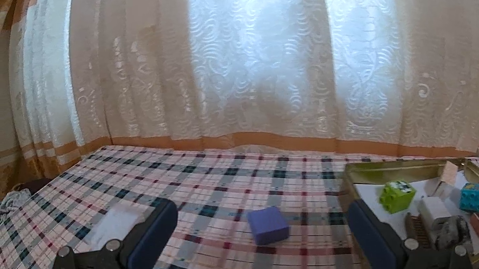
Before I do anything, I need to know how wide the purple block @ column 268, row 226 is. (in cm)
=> roughly 4.1 cm
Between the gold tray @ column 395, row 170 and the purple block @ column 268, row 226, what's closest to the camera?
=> the purple block
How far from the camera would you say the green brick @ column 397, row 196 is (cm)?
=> roughly 20.6 cm
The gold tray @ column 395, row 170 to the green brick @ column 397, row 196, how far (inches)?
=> roughly 3.0 in
